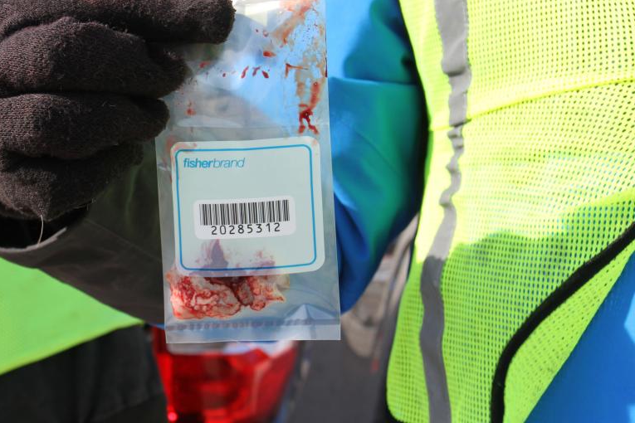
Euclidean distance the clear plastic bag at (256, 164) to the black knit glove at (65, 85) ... 10.1 cm
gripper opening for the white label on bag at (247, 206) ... 7.2 cm
